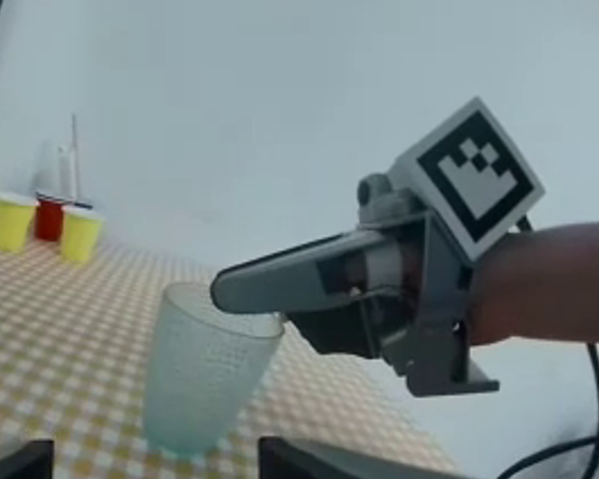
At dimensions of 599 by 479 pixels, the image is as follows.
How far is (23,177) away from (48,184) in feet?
0.240

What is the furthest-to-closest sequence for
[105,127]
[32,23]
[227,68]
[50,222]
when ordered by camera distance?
[227,68] > [105,127] > [50,222] > [32,23]

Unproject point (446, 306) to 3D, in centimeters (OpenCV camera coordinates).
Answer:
(7.9, 3.3, 18.7)

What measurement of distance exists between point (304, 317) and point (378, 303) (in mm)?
49

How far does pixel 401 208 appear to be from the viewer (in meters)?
0.204

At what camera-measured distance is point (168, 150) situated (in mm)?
672

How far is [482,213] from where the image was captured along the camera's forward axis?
0.185m

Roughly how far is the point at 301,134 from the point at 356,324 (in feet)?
2.032

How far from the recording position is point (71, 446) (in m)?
0.144

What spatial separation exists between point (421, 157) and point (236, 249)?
2.042 ft

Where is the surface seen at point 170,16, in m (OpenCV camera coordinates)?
(-0.231, -0.476, 0.624)

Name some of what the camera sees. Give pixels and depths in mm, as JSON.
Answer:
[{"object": "cup", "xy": [209, 367], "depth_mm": 171}]

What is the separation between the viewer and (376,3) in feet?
2.629

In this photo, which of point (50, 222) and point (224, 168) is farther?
point (224, 168)

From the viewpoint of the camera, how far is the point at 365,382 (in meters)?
0.446

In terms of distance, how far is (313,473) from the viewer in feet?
0.222

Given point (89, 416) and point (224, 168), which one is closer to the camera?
point (89, 416)

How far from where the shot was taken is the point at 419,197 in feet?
0.641
